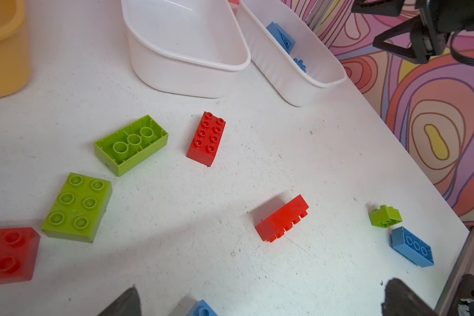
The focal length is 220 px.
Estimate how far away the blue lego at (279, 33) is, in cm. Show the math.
Real size ≈ 6.8 cm
Edges: (270, 24), (292, 48)
Apparent size = √((292 − 270)² + (48 − 24)²) = 33 px
Distance from the camera = focal length × real size / apparent size = 220 × 6.8 / 33 = 45.3 cm
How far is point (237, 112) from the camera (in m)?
0.342
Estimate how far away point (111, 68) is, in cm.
27.7
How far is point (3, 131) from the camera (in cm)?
19.3
